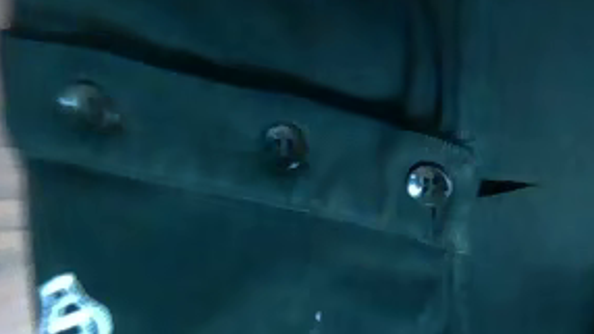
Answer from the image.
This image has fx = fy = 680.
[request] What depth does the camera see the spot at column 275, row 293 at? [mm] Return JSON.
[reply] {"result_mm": 223}
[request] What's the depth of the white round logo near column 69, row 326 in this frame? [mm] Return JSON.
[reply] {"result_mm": 224}
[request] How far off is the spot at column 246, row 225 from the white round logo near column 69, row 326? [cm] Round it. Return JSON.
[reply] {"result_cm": 6}
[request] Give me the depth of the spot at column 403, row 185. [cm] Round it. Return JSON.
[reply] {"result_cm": 22}
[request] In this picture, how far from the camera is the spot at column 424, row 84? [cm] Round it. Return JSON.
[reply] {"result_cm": 21}
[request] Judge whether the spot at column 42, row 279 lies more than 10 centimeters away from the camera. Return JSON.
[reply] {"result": true}
